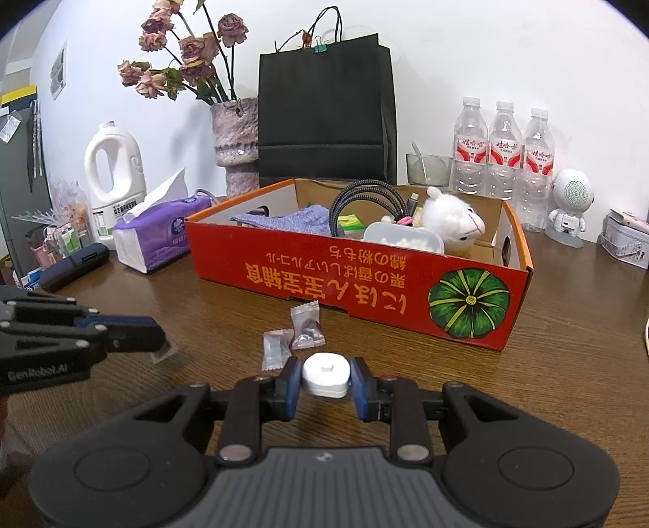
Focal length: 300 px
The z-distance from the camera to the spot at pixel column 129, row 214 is 334mm.
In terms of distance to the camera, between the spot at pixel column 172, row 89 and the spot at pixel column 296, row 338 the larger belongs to the spot at pixel column 172, row 89.
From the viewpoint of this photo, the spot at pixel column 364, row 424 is 163mm away.
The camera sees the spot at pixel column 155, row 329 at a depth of 171mm.
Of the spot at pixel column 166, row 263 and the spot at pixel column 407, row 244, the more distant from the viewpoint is the spot at pixel column 166, row 263.
